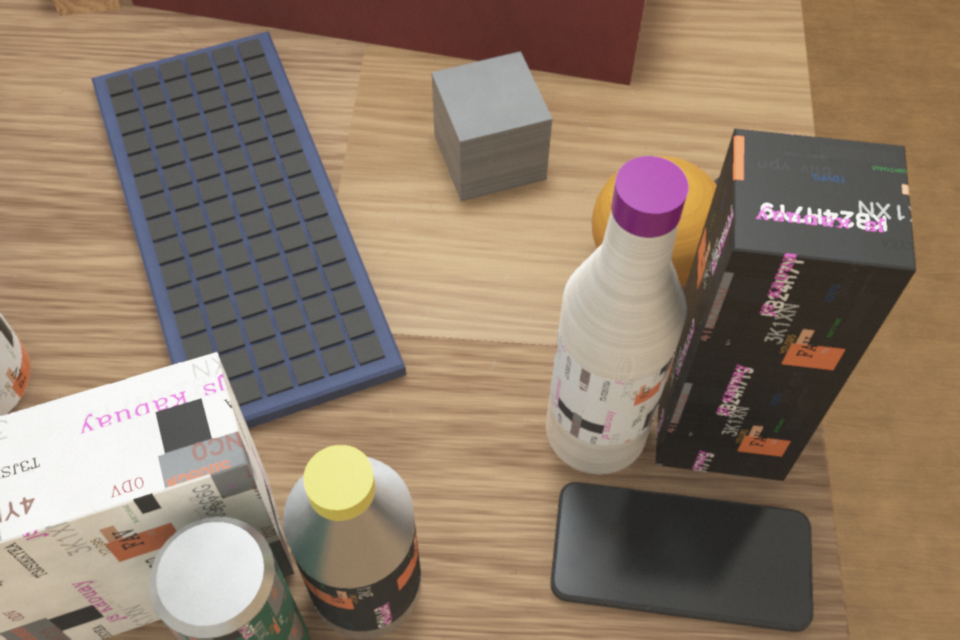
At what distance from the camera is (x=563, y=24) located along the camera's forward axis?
75.0cm

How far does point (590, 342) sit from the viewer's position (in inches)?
20.20

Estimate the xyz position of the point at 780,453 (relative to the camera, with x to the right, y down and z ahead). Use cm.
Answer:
(16.5, 7.3, 59.7)

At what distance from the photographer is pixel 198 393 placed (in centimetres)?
48.7

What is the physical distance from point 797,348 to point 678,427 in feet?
0.338

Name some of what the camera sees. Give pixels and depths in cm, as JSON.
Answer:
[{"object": "phone", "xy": [683, 556], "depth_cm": 59.6}, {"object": "cube", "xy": [491, 125], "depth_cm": 68.5}]

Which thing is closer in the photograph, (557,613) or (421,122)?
(557,613)

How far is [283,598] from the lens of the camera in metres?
0.487

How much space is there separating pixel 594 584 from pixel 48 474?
286mm

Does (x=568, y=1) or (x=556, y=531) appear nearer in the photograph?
(x=556, y=531)

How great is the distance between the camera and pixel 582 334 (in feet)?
1.688

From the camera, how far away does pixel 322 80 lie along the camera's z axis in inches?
30.99

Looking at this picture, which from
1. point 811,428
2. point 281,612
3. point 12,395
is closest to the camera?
point 281,612

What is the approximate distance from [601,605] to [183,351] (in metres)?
0.287

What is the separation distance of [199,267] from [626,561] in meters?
0.317

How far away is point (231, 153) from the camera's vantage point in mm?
730

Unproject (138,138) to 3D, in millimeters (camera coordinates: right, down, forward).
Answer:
(-231, -123, 736)

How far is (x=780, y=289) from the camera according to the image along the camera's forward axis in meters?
0.464
